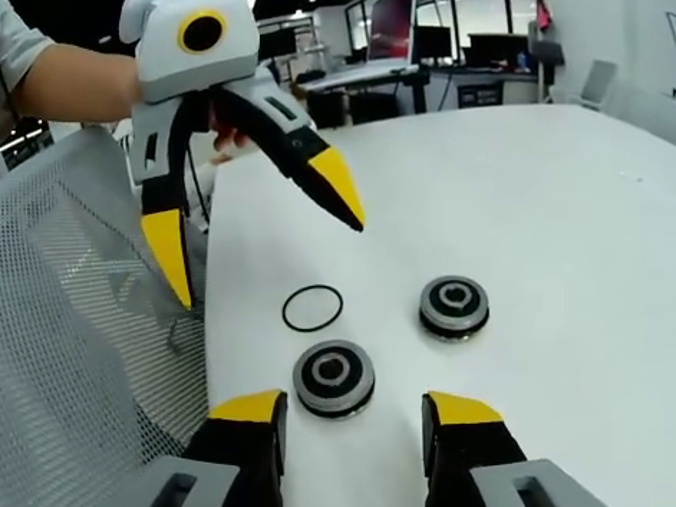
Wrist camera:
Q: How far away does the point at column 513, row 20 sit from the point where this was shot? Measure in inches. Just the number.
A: 75.9
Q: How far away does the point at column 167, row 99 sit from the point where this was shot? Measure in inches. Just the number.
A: 5.9
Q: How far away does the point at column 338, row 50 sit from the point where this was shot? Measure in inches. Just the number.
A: 148.8
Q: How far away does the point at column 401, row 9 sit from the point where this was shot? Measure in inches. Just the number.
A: 21.1
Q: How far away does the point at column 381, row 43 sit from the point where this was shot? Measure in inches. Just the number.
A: 26.7
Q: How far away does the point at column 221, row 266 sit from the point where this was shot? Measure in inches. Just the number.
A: 10.6
